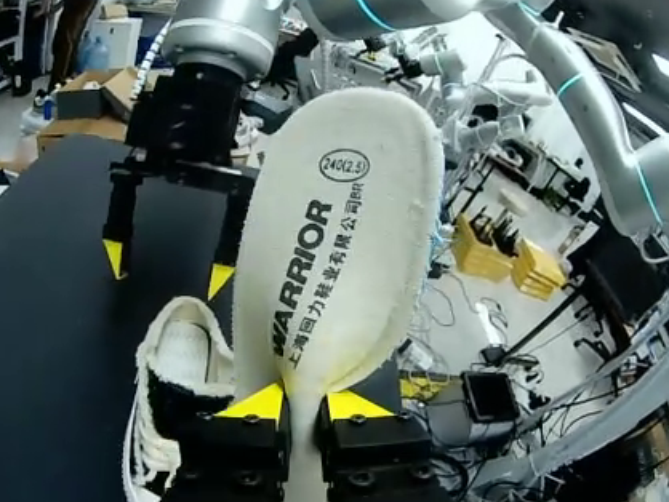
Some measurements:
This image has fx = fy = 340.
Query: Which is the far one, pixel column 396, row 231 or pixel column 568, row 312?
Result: pixel column 568, row 312
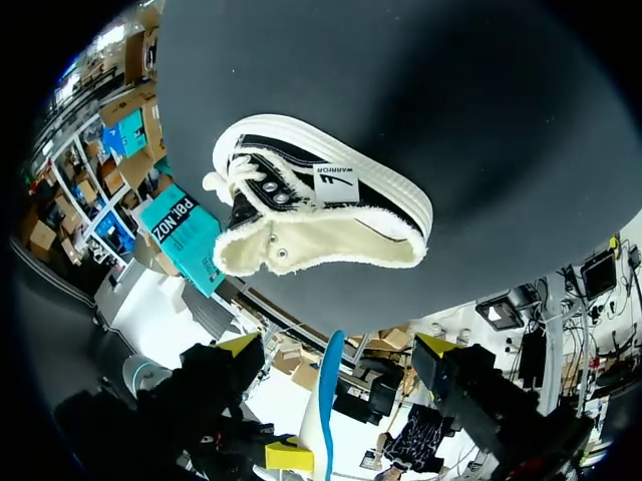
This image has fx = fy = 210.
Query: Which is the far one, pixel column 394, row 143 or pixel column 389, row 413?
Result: pixel column 389, row 413
